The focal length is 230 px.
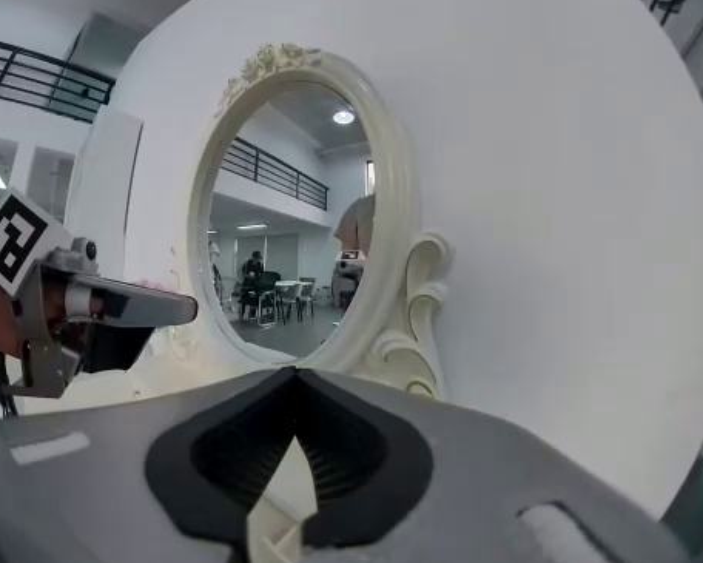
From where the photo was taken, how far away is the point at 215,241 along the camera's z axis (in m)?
0.479

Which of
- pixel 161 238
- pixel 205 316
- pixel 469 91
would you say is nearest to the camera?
pixel 469 91

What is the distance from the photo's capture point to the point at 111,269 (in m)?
0.737

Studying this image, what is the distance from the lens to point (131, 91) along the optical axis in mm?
955

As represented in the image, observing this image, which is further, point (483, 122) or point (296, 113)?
point (296, 113)

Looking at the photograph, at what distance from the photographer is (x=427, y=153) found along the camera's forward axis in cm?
29.4

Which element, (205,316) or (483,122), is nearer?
(483,122)

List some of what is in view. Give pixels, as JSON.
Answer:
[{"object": "white wall", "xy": [543, 178]}]

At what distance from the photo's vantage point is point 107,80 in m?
1.305

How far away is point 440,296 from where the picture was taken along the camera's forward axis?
0.886ft

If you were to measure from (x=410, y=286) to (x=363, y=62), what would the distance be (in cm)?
37.3

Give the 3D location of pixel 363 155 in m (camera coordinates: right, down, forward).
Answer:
(0.023, -0.185, 0.320)

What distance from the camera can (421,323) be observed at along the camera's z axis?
287mm

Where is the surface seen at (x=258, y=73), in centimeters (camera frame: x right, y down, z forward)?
(-17.3, -43.4, 34.8)

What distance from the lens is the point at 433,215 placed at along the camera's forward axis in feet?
0.976

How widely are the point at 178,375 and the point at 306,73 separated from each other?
0.725m

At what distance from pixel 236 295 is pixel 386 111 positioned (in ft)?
1.433

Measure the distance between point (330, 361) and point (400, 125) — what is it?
33.3 cm
